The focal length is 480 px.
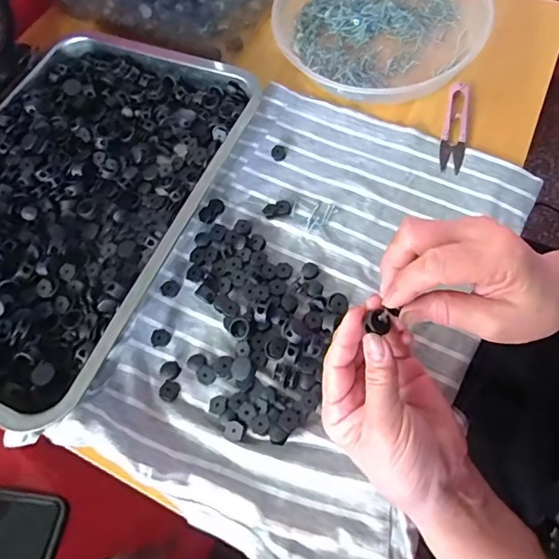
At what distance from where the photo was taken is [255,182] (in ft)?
1.48

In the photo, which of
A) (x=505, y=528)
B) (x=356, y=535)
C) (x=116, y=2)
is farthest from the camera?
(x=116, y=2)

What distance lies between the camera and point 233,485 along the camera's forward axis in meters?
0.38

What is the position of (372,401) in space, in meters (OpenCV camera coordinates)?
(0.060, 0.073, 0.312)

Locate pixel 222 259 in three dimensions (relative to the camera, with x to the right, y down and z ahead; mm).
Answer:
(-45, -21, 421)

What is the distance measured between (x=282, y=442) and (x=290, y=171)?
23.0cm

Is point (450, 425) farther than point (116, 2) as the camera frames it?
No

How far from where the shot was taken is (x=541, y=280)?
26.7 centimetres

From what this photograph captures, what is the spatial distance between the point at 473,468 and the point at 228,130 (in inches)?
13.21

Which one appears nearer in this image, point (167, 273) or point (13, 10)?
point (167, 273)

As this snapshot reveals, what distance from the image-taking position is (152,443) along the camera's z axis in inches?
15.42

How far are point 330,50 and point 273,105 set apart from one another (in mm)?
92

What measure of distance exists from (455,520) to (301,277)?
0.651 feet

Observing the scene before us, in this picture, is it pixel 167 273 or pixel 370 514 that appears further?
pixel 167 273

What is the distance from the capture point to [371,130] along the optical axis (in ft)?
1.45

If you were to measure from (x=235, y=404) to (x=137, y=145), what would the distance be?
0.862 ft

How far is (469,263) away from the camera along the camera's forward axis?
0.863 ft

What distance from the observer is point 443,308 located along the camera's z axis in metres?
0.29

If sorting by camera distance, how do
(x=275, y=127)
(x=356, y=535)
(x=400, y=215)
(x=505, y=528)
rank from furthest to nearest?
(x=275, y=127) > (x=400, y=215) > (x=356, y=535) > (x=505, y=528)

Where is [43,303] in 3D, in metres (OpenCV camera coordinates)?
(-0.190, 0.014, 0.437)

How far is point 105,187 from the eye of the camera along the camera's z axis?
18.32 inches

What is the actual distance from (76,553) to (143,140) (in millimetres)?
405

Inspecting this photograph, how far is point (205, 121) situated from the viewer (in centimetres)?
47.0
